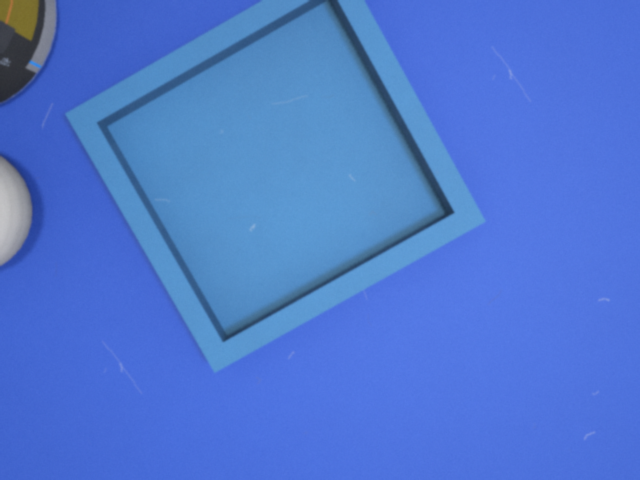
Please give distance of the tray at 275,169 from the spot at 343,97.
about 3.3cm
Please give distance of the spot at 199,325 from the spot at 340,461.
about 7.0cm
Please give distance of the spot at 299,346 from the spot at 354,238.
about 4.2cm
